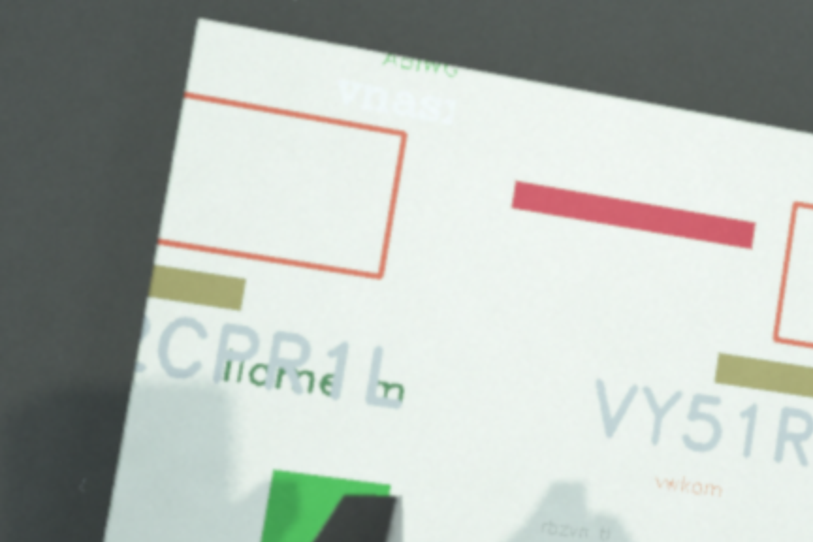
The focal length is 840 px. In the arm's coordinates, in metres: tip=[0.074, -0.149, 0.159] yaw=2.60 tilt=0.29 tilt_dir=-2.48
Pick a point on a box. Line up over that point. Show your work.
Box: at (524, 366)
Where the gripper would land: (530, 403)
Error right in the picture ≈ -0.002 m
Error up in the picture ≈ 0.011 m
Picture right, in the arm's axes = (cos(yaw), sin(yaw)) = (cos(2.60), sin(2.60)) = (-0.857, 0.516)
Picture up, in the arm's axes = (-sin(yaw), cos(yaw)) = (-0.516, -0.857)
Move = error right × picture right + error up × picture up = -0.002 × (-0.857, 0.516) + 0.011 × (-0.516, -0.857) = (-0.004, -0.010) m
Target = tip + move = (0.074, -0.149) + (-0.004, -0.010) = (0.070, -0.159) m
Length of the move = √((-0.004)² + (-0.010)²) = 0.011 m
Already lined up (within 0.02 m)? 0.011 < 0.02, so yes
